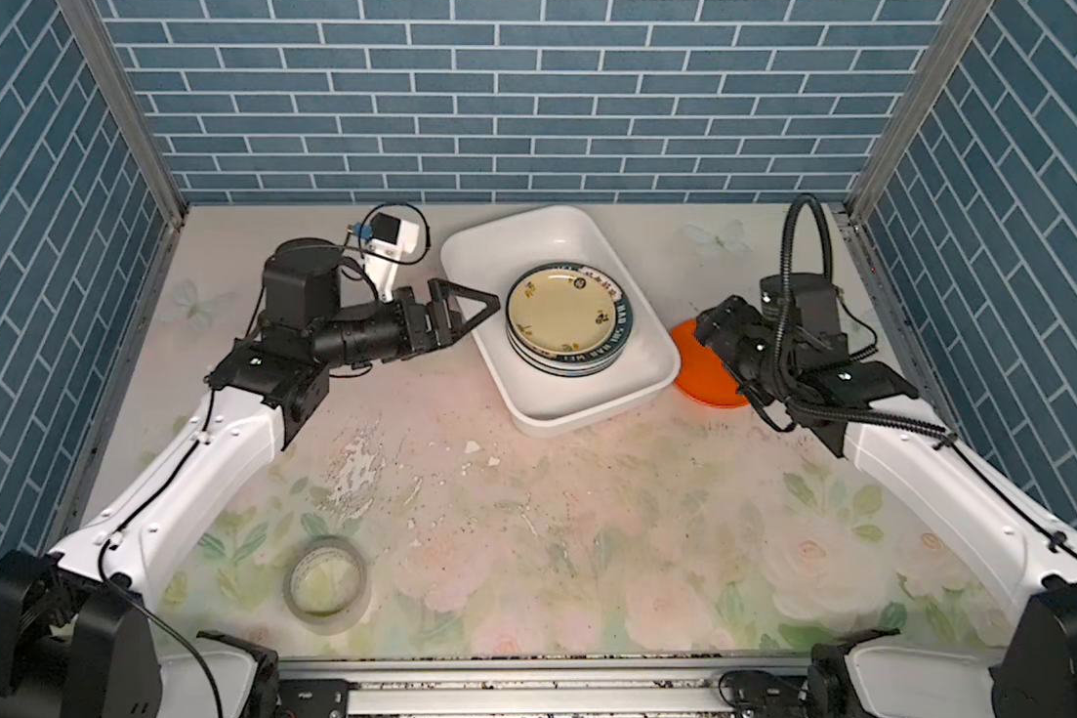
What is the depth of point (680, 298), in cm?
112.5
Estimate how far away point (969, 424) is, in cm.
100.7
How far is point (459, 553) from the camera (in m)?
0.87
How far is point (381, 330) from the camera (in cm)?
69.1
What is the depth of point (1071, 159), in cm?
82.7
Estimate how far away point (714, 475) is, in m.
0.93
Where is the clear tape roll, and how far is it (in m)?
(327, 581), 0.847 m
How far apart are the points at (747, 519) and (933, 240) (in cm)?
53.3
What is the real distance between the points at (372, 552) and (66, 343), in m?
0.50
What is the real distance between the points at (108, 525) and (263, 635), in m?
0.43
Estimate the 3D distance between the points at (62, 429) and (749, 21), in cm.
110.1
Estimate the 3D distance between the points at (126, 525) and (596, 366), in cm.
66.3
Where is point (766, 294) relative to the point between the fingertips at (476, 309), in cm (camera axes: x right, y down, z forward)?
27.6, -1.9, -9.0
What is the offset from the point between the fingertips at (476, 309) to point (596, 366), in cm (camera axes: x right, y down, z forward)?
16.3, 9.3, 23.5
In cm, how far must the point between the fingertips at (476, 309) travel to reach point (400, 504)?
31.0
